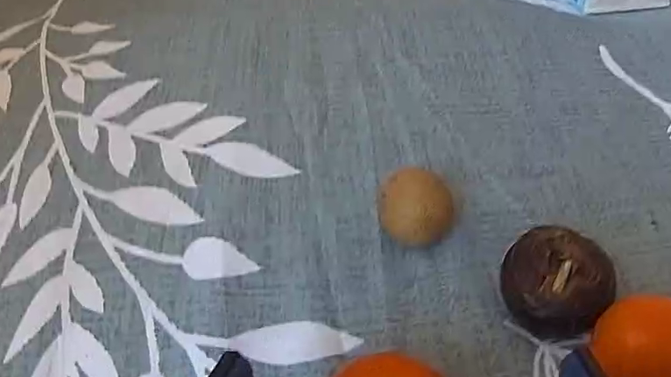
Input: Passing an item from the spot of the tan kiwi to the spot of the dark round fruit at (558, 281), which image direction does it move: left or right?
Output: Right.
Input: In a horizontally flipped copy of this photo, is the dark round fruit at (558, 281) to the left or right of the tan kiwi?
Output: Left.
